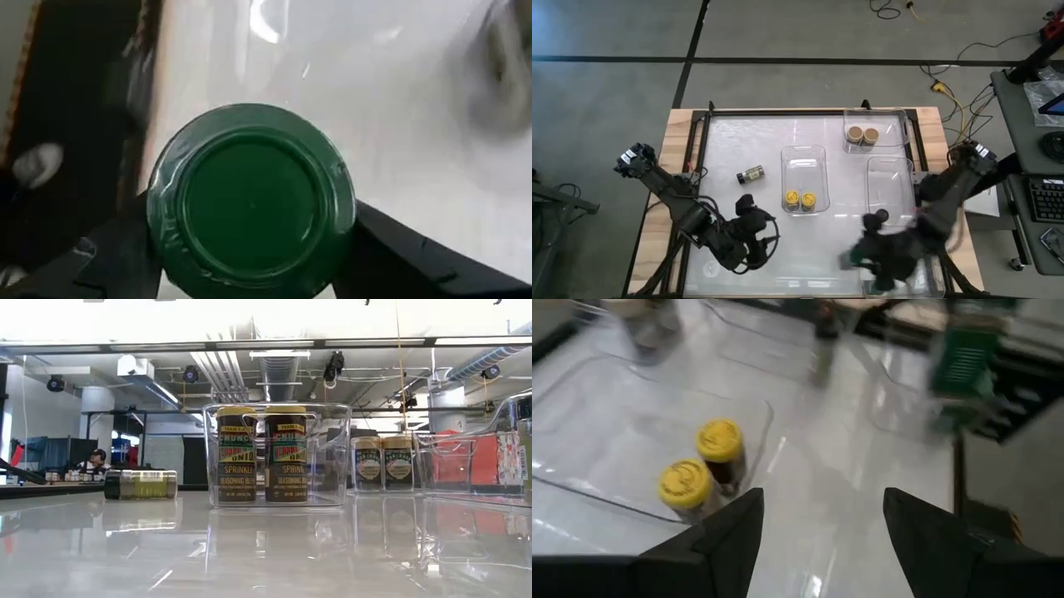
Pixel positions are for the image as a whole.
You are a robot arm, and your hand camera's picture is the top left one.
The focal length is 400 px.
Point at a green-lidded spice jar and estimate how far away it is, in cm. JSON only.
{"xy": [249, 208], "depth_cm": 8.4}
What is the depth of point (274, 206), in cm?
8.4
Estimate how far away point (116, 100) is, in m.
0.34
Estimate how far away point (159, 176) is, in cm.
8.9
